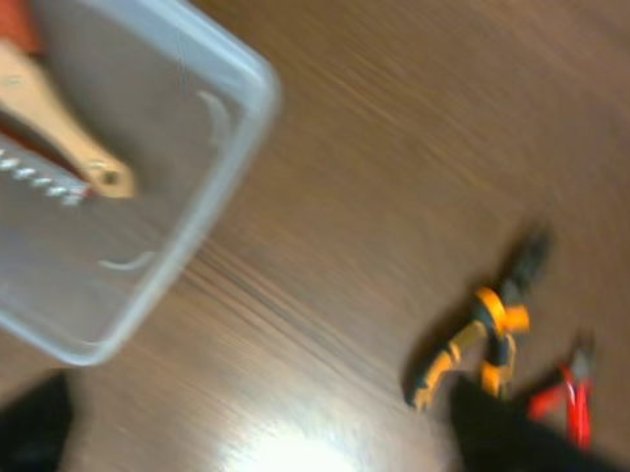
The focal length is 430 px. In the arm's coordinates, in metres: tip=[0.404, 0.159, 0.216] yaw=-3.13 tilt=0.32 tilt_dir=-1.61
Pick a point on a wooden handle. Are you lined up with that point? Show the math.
Wooden handle: pixel (11, 80)
Going straight down, the gripper lands at: (252, 248)
Error right in the picture ≈ -0.164 m
Error up in the picture ≈ 0.117 m
Picture right, in the arm's axes = (cos(yaw), sin(yaw)) = (cos(-3.13), sin(-3.13)) = (-1.000, -0.012)
Picture up, in the arm's axes = (-sin(yaw), cos(yaw)) = (0.012, -1.000)
Move = error right × picture right + error up × picture up = -0.164 × (-1.000, -0.012) + 0.117 × (0.012, -1.000) = (0.165, -0.115) m
Target = tip + move = (0.404, 0.159) + (0.165, -0.115) = (0.569, 0.044) m
Length of the move = √(0.165² + (-0.115)²) = 0.201 m
Lined up (within 0.02 m)? 0.201 ≥ 0.02, so no
